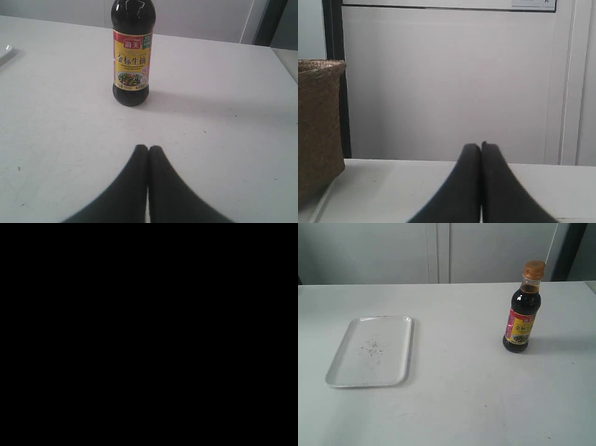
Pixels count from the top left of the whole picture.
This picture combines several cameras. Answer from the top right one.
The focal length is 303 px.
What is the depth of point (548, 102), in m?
1.074
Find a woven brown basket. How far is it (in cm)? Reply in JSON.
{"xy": [308, 129], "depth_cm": 53.2}
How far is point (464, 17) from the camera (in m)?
1.033
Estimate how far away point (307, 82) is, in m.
0.507
